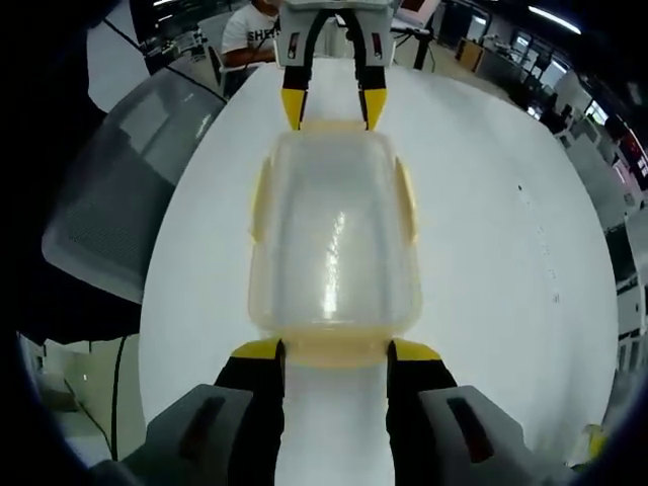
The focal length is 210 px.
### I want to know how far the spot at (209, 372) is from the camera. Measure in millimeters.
167

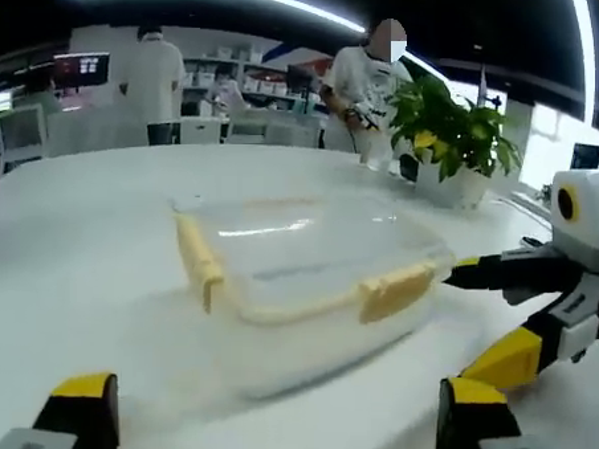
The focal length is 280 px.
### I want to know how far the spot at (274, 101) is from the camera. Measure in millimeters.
5334

